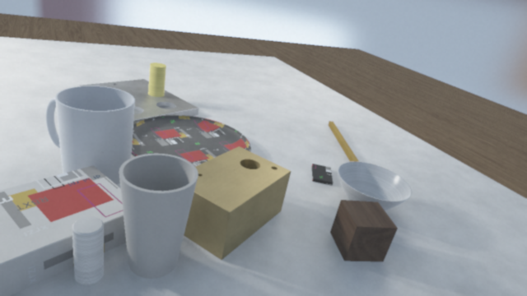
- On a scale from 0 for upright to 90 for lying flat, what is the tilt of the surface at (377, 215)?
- ~90 deg
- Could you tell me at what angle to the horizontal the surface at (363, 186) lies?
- ~51 deg
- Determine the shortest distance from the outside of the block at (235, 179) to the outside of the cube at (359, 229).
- ~68 mm
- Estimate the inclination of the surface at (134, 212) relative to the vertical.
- ~6 deg
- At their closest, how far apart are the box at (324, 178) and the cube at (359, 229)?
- ~112 mm
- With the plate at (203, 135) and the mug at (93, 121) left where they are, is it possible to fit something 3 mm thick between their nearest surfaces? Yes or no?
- yes
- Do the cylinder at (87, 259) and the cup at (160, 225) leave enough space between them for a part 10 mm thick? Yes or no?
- yes
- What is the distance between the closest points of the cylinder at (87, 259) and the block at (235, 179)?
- ~88 mm
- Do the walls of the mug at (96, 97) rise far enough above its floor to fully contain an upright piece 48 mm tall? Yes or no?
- yes
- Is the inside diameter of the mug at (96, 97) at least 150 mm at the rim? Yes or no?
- no
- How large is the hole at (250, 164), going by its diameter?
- ~26 mm
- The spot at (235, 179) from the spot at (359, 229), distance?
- ~147 mm
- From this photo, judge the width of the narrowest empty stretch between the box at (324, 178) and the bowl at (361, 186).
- ~26 mm
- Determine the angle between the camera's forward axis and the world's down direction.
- ~65 deg
